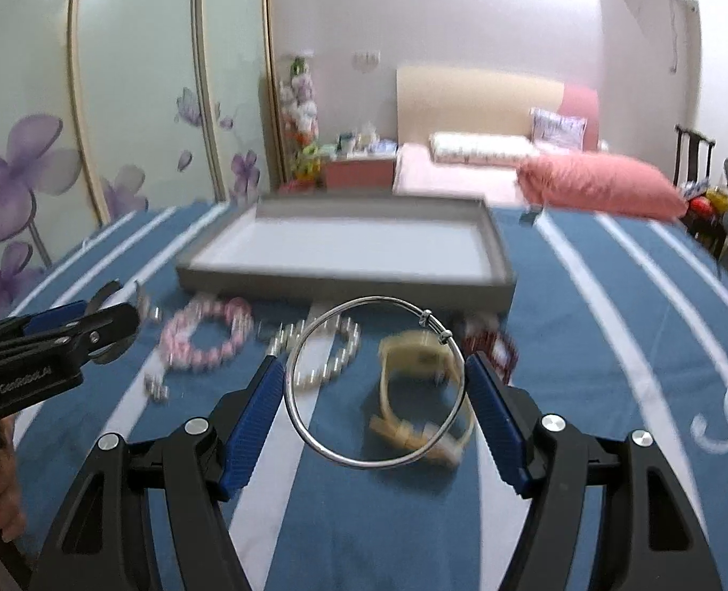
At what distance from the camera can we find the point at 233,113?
5.136 ft

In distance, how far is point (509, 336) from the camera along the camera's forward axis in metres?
0.243

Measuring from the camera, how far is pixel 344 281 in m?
0.266

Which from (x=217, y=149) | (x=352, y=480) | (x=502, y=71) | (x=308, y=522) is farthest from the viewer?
(x=502, y=71)

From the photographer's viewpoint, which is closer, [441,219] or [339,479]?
[339,479]

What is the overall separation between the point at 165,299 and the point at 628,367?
0.445 metres

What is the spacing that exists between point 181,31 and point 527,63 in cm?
212.4

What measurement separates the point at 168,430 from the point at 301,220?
1.088 feet

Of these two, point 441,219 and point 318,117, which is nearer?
point 441,219

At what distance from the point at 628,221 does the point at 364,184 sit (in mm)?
1745

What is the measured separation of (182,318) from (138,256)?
0.742ft

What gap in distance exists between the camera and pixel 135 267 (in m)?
0.378

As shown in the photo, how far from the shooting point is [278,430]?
7.56 inches

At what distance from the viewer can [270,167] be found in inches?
84.63

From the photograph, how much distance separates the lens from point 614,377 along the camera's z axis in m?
0.193

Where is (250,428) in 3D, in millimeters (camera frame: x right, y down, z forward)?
(-31, 36, 81)

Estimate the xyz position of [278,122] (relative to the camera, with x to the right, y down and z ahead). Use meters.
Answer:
(-0.639, -1.251, 2.106)

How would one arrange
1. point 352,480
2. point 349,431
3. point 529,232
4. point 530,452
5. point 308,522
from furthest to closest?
point 529,232
point 349,431
point 352,480
point 308,522
point 530,452

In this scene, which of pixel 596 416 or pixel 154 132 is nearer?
pixel 596 416

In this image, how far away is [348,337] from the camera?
0.250 meters

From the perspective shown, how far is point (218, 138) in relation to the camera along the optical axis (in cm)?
146.8

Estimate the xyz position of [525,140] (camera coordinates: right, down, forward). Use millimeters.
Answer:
(1065, -1010, 1810)

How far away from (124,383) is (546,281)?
15.98 inches
